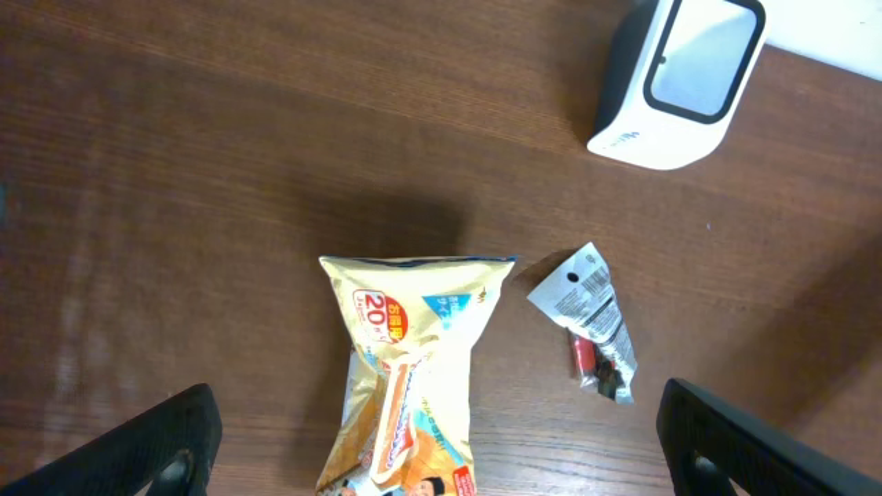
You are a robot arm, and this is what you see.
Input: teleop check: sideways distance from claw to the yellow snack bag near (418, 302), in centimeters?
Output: 1.5 centimeters left.
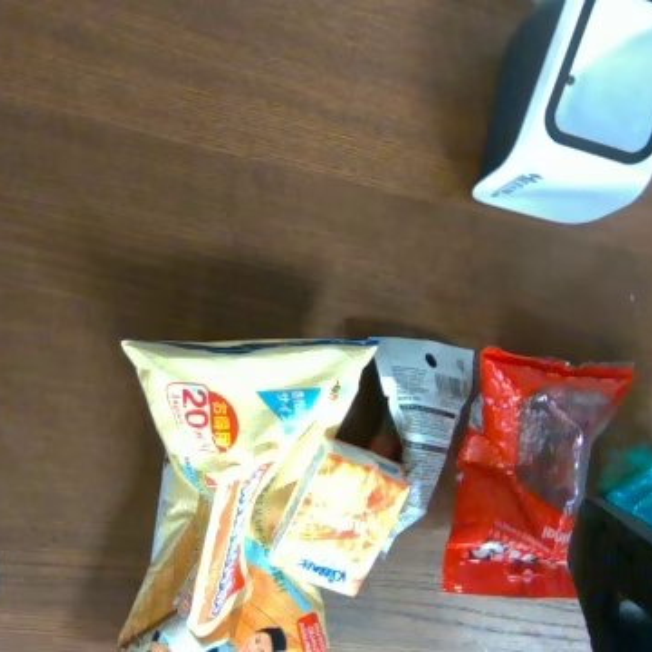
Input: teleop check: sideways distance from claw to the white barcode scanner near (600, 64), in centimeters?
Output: 17.1 centimeters right.
